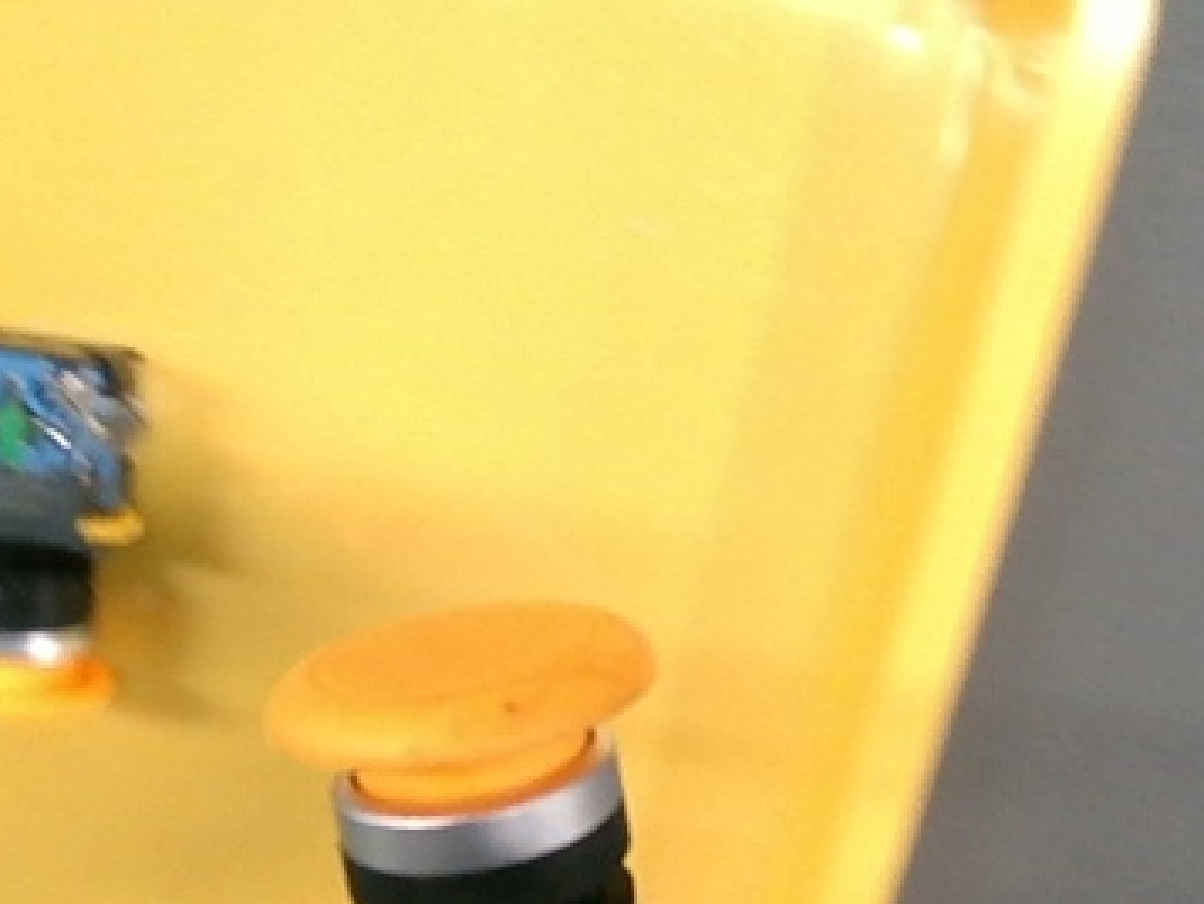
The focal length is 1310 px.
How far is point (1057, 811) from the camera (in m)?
0.31
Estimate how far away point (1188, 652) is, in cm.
29.9
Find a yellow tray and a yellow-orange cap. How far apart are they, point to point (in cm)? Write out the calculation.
Yellow tray: at (578, 166), depth ≈ 27.2 cm
Yellow-orange cap: at (467, 706), depth ≈ 12.6 cm
Difference across the image ≈ 9.9 cm
Depth difference = 27.2 - 12.6 = 14.6 cm
Distance = sqrt(difference across the image^2 + depth difference^2) = sqrt(9.9^2 + 14.6^2) = 17.6 cm
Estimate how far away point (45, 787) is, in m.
0.32
